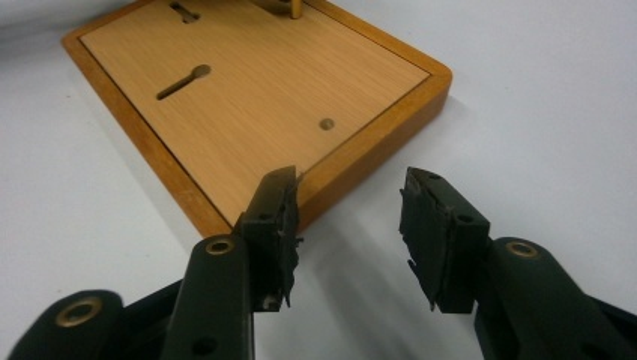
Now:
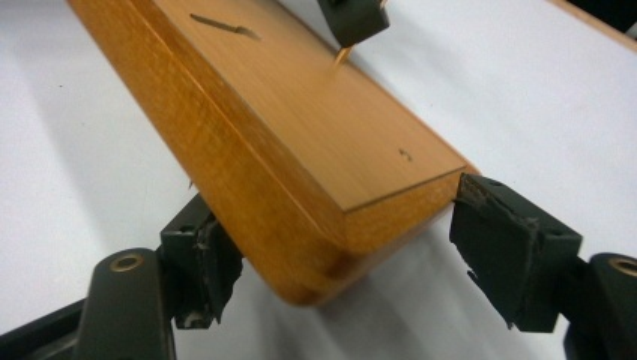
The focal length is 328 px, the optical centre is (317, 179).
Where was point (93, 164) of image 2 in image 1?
[100, 153]
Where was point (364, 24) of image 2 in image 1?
moved
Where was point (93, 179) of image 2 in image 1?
[101, 165]
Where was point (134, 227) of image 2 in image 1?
[137, 197]
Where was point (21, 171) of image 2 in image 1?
[47, 170]
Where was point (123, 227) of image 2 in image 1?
[128, 199]
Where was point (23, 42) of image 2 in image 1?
[38, 69]
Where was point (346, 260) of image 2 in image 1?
moved
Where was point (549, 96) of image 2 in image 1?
out of view
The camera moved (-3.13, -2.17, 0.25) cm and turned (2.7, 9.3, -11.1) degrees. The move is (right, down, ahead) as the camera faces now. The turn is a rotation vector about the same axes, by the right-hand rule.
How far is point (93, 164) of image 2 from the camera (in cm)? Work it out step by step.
In image 1: (100, 153)
Lens distortion: small
With the camera's turn undone = (100, 153) rotated by (-2.7, -9.3, 11.1) degrees = (25, 114)
Parallax in x = 25 - 93 = -68 px
Pixels from centre = 25 - 317 = -292 px
Depth = (focal length × move right - pixels from centre × move ahead) / parallax = (328 × (-3.13) - (-292) × 0.25) / (-68) = (-1026.64 - (-73)) / (-68) = -953.64 / (-68) = 14.0 cm
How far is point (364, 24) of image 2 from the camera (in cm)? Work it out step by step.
In image 1: it moved, so can't triangulate
Estimated depth ≈ 14.4 cm
